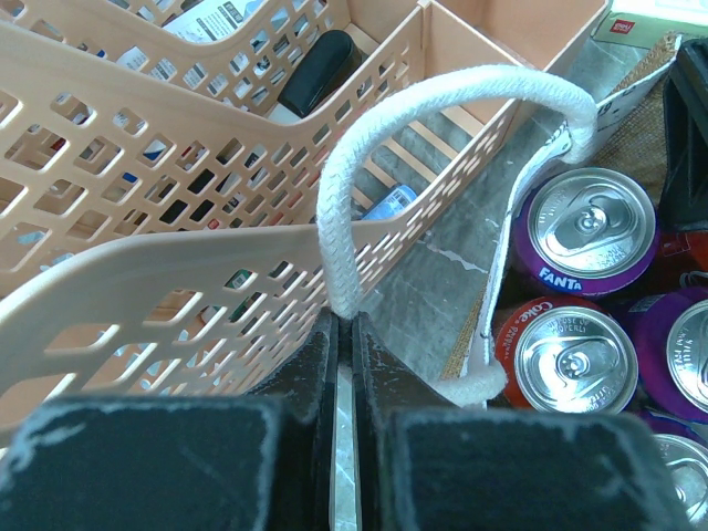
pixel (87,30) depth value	20 centimetres
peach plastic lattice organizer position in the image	(166,122)
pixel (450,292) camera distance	32 centimetres
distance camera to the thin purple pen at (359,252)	not in the image
